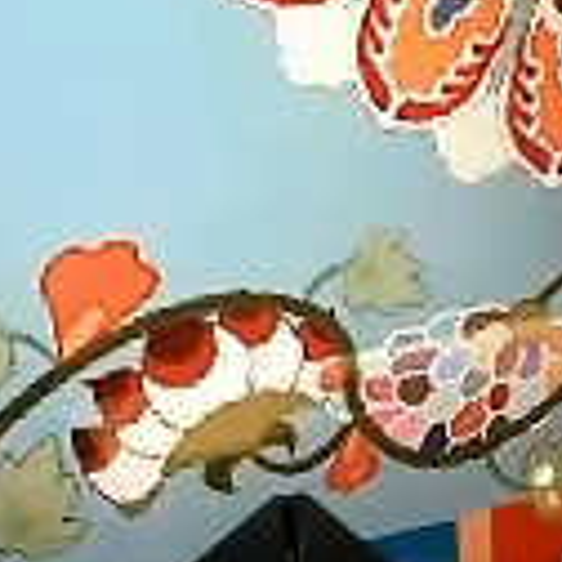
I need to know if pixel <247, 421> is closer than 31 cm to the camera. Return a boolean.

False

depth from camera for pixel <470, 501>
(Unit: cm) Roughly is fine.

About 43 cm

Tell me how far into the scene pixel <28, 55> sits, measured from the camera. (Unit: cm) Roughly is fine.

About 34 cm

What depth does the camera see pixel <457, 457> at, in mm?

About 418 mm

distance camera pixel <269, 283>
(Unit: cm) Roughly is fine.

About 38 cm

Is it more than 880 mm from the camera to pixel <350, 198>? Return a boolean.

False

